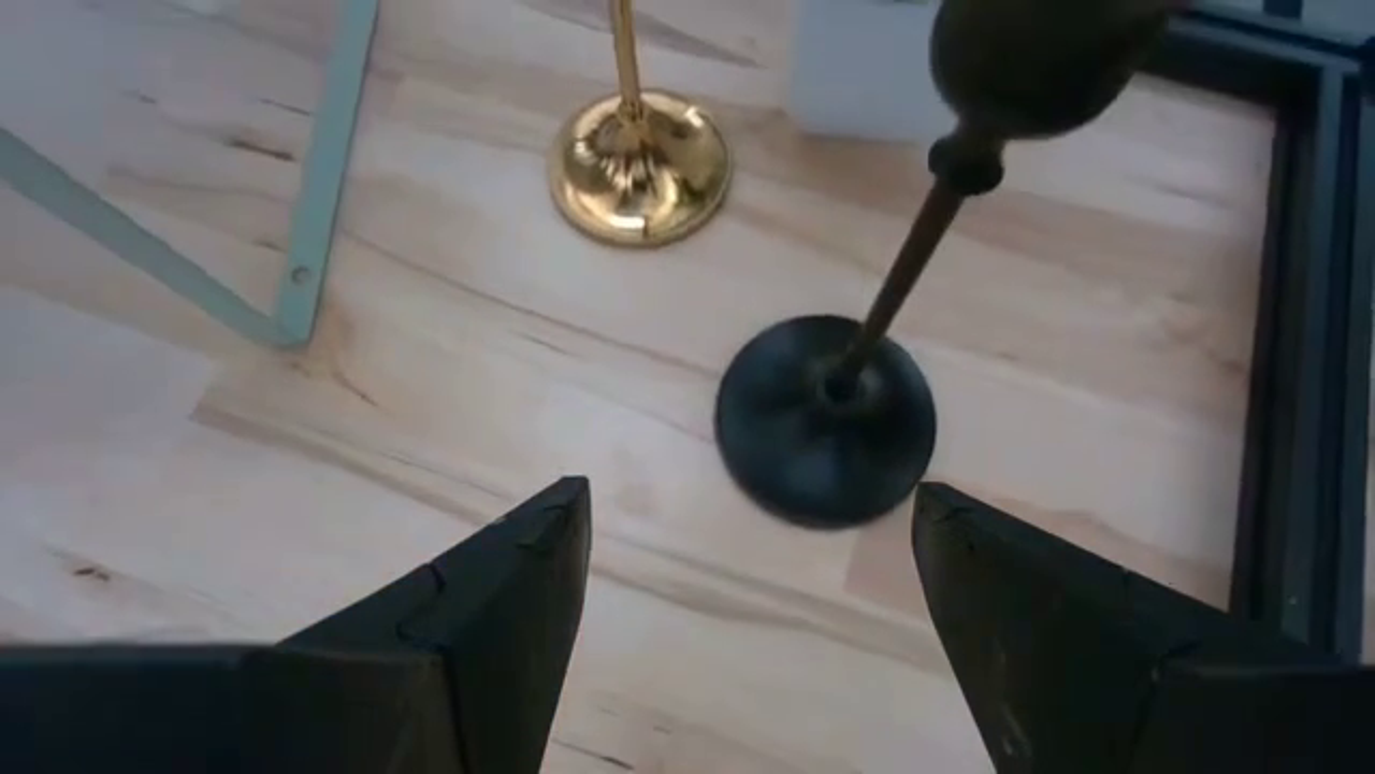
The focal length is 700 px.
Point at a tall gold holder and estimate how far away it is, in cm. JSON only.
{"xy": [637, 153], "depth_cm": 24.3}
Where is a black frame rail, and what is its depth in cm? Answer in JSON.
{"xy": [1242, 54], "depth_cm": 25.2}
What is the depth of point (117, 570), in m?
0.21
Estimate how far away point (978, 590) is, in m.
0.09
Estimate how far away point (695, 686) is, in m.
0.20
